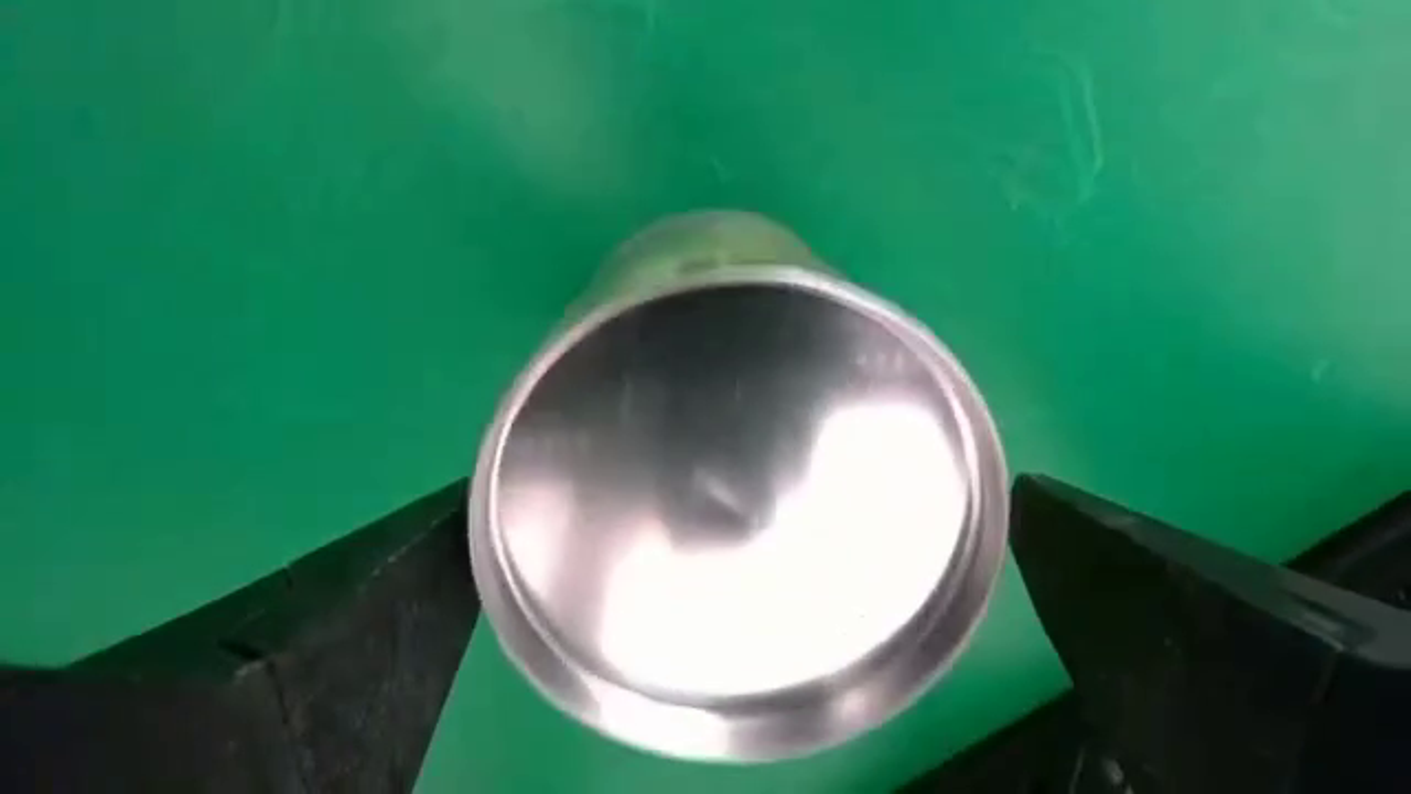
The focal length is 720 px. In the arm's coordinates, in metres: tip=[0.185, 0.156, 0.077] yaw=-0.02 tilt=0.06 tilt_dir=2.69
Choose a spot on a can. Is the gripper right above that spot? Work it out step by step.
Can: pixel (741, 481)
Where the gripper would land: (769, 515)
Offset right in the image: about -0.005 m
Offset up in the image: about 0.007 m
Image right, in the arm's axes = (cos(yaw), sin(yaw)) = (cos(-0.02), sin(-0.02)) = (1.000, -0.020)
Image up, in the arm's axes = (-sin(yaw), cos(yaw)) = (0.020, 1.000)
Move = offset right * image right + offset up * image up = -0.005 * (1.000, -0.020) + 0.007 * (0.020, 1.000) = (-0.005, 0.007) m
New position = tip + move = (0.185, 0.156) + (-0.005, 0.007) = (0.180, 0.163) m
Length of the move = sqrt((-0.005)^2 + 0.007^2) = 0.009 m
Lined up (within 0.02 m)? 0.009 < 0.02, so yes
